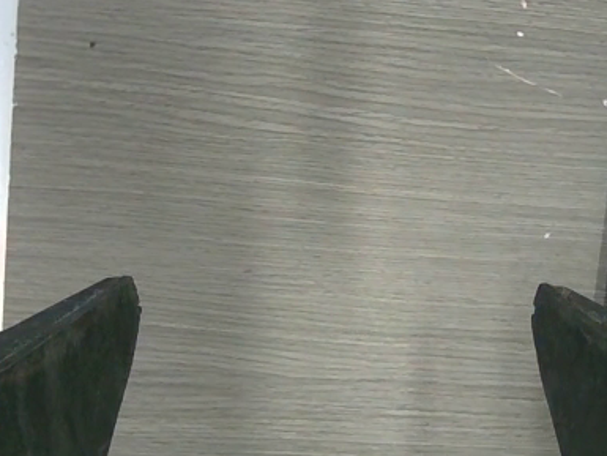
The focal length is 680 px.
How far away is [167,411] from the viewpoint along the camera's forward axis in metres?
0.354

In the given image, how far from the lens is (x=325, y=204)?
1.118 feet

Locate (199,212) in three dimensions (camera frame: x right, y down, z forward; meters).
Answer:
(-0.051, -0.008, 0.342)

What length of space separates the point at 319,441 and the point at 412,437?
0.159 feet

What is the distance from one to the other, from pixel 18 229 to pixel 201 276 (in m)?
0.092

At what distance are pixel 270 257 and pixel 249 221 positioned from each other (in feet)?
0.068

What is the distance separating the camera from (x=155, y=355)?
13.81 inches

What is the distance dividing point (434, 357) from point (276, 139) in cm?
13.7

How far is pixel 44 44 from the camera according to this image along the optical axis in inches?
13.16

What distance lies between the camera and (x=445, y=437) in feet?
1.165

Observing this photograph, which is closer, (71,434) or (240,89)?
(71,434)

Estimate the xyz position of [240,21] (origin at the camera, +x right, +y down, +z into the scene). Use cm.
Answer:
(-3.0, -10.0, 33.1)

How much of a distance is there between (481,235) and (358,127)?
83 millimetres

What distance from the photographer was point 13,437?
0.319ft

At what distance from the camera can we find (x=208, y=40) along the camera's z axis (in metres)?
0.332

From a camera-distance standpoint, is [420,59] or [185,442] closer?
[420,59]

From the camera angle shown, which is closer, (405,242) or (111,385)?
(111,385)

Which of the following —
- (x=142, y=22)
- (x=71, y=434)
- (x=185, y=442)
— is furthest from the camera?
(x=185, y=442)

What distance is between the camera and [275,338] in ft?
1.146

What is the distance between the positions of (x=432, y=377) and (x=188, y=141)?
172mm

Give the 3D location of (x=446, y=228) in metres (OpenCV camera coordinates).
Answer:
(0.073, 0.000, 0.342)

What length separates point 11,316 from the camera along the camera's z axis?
0.349 meters

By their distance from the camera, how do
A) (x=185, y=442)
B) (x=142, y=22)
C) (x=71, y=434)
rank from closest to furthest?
(x=71, y=434)
(x=142, y=22)
(x=185, y=442)
